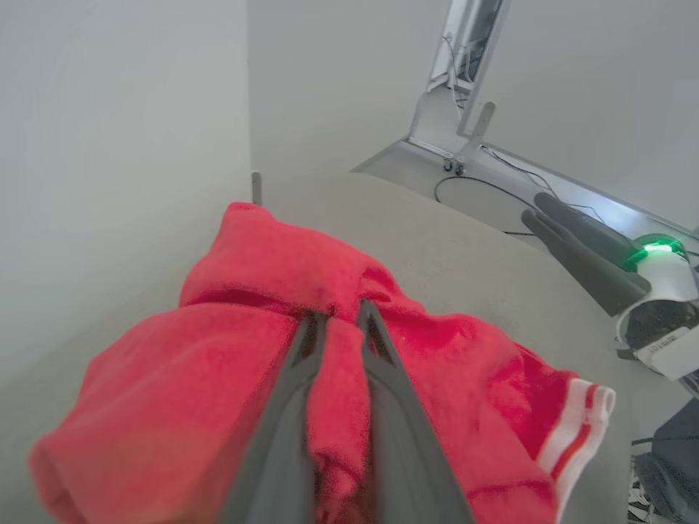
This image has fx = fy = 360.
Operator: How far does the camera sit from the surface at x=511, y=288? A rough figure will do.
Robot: It's roughly 47cm from the lens.
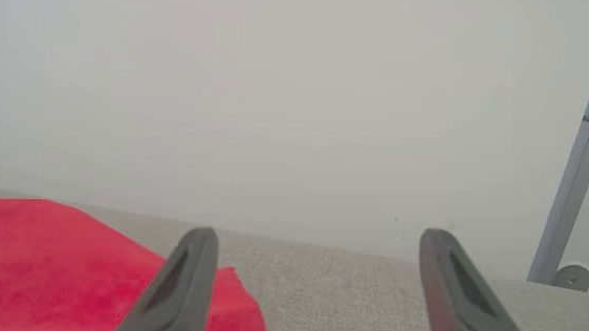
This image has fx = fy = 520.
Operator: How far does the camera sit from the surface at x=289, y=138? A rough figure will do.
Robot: It's roughly 58cm from the lens.
